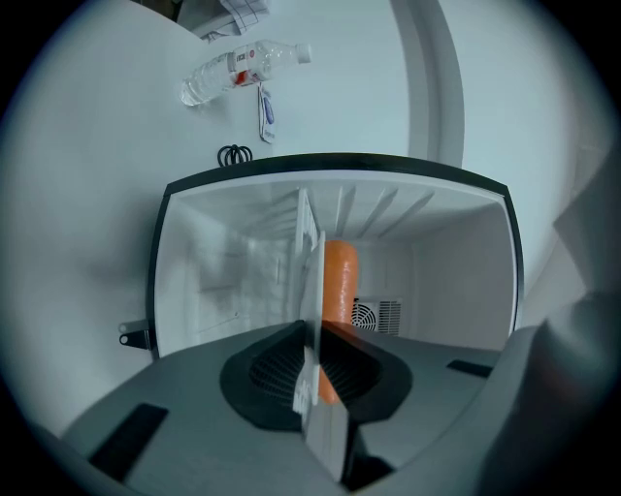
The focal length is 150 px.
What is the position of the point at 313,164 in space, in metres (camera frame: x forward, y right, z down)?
(0.120, 0.002, -0.076)

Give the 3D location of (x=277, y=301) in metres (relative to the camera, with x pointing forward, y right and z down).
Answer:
(0.313, -0.077, 0.120)

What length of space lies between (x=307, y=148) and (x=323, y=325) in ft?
2.092

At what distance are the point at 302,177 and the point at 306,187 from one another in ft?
0.037

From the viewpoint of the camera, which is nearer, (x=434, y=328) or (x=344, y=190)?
(x=344, y=190)

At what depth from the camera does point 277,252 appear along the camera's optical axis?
1.086ft

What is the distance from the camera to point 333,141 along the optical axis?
1.667 ft

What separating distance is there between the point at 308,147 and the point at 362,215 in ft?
1.686

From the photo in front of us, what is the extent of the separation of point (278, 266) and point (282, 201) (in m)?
0.201

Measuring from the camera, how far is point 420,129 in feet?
1.380

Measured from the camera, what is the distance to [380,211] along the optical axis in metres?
0.168

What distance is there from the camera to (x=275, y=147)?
0.542 meters

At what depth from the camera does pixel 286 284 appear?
0.318 m

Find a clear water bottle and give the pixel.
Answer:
(244, 70)

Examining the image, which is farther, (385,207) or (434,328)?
(434,328)

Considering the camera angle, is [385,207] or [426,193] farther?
[385,207]

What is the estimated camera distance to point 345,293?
12.6cm

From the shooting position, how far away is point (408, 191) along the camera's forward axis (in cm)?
12.1

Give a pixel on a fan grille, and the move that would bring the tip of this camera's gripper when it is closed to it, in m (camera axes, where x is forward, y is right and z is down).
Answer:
[376,315], offset (0.170, 0.131, 0.088)
